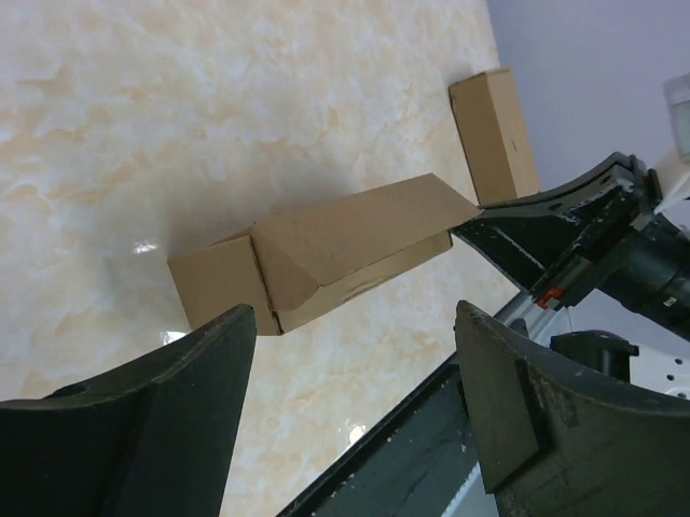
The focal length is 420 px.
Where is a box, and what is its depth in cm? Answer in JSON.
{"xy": [303, 261], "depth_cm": 19.4}
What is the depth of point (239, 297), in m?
0.220
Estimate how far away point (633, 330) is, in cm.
73.6
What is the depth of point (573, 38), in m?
0.650
